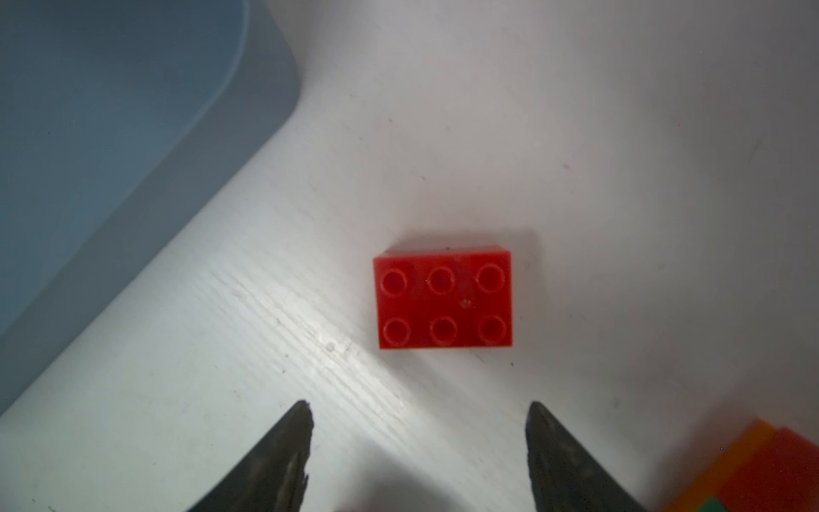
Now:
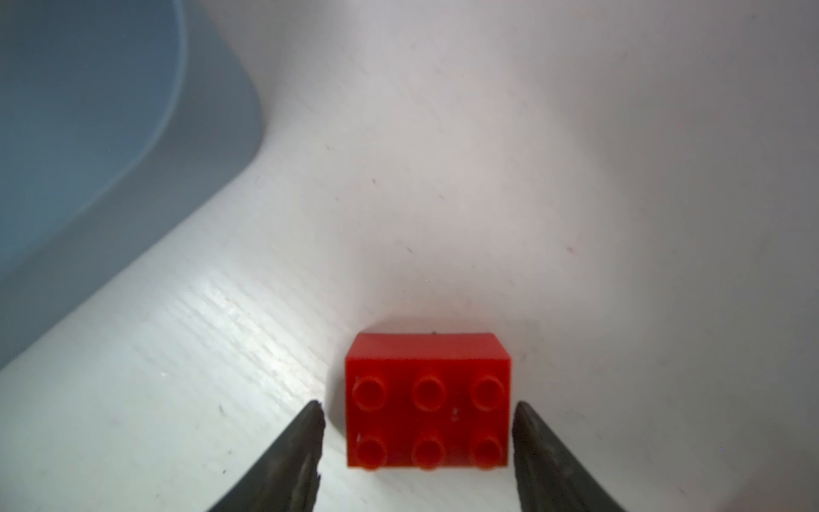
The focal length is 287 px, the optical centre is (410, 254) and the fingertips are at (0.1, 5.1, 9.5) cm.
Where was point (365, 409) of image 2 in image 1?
[391, 296]
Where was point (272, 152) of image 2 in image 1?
[307, 105]
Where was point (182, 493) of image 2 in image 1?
[252, 390]
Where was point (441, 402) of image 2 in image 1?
[451, 286]
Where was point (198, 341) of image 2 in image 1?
[258, 265]
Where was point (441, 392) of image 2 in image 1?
[451, 278]
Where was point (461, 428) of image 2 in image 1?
[470, 312]
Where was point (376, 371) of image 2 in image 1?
[398, 265]
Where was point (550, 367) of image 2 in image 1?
[551, 273]
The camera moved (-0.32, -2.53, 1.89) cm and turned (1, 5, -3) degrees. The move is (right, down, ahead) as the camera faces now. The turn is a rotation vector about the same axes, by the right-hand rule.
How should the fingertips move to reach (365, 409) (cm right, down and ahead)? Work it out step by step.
Same point in image 1: (391, 296)
Lens distortion: small
With the camera's turn undone = (391, 296) rotated by (-1, -5, 3) degrees = (363, 300)
Parallax in y = 300 - 409 = -109 px
Pixels from centre = 300 - 254 = 46 px
Depth = (focal length * move down - pixels from centre * move ahead) / parallax = (287 * (-2.53) - 46 * 1.89) / (-109) = (-726.11 - 86.94) / (-109) = -813.05 / (-109) = 7.5 cm
Right of the camera: about -1.2 cm
Down from the camera: about 3.8 cm
Offset = (right, down, depth) - fingertips = (-1.2, 3.8, 7.5) - (0.1, 5.1, 9.5) = (-1.3, -1.3, -2.0) cm
Between the fingers? no
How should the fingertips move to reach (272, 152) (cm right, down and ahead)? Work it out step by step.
Same point in image 1: (307, 105)
Lens distortion: small, but non-square pixels can throw off triangulation
Depth: about 9.3 cm
Right of the camera: about -4.5 cm
Down from the camera: about -3.1 cm
Offset = (right, down, depth) - fingertips = (-4.5, -3.1, 9.3) - (0.1, 5.1, 9.5) = (-4.6, -8.2, -0.2) cm
Between the fingers? no
